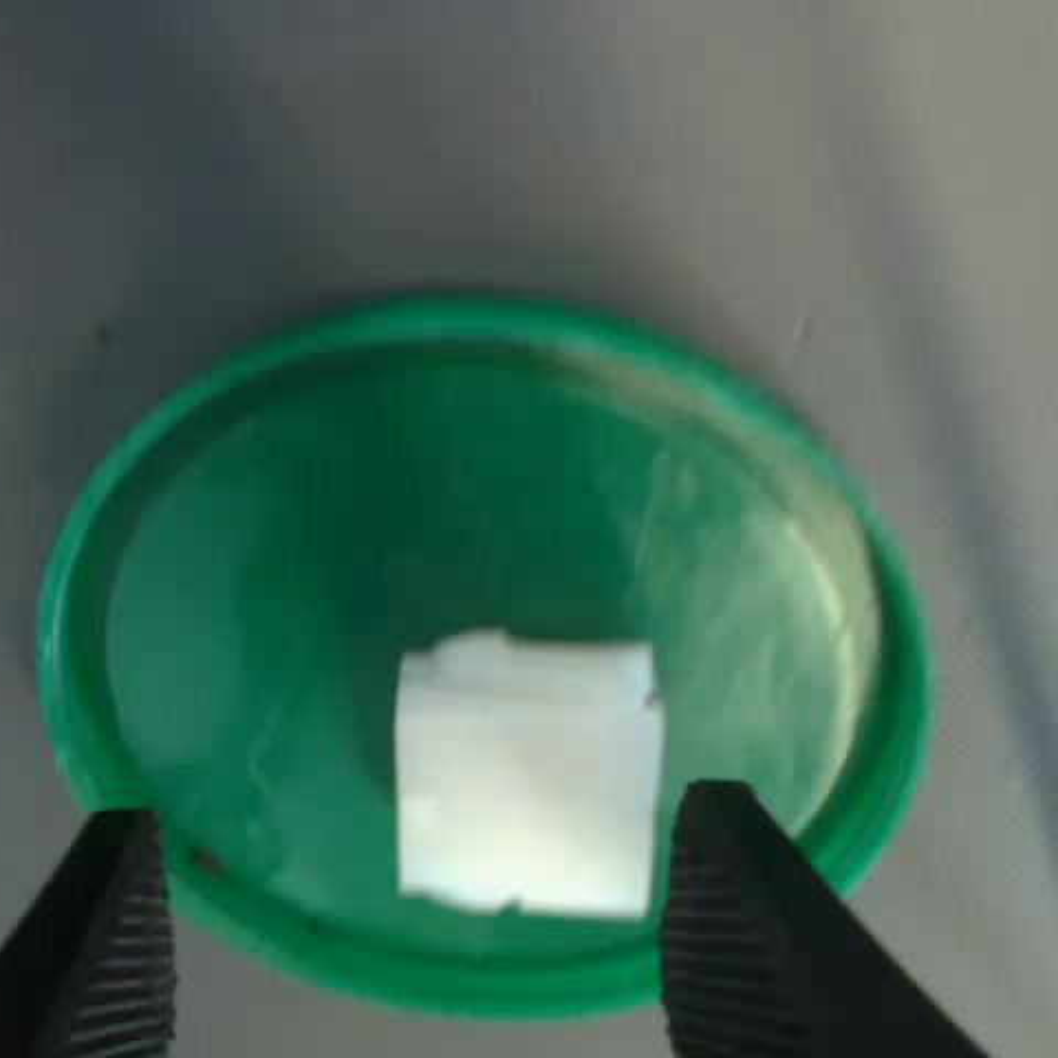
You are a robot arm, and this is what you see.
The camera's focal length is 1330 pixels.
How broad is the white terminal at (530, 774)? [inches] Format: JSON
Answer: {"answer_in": 1.1}
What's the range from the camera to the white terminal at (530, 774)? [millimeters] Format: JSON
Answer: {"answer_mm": 143}
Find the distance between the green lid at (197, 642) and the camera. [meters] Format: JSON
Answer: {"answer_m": 0.144}
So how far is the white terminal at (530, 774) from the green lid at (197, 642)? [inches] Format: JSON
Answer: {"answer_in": 1.5}
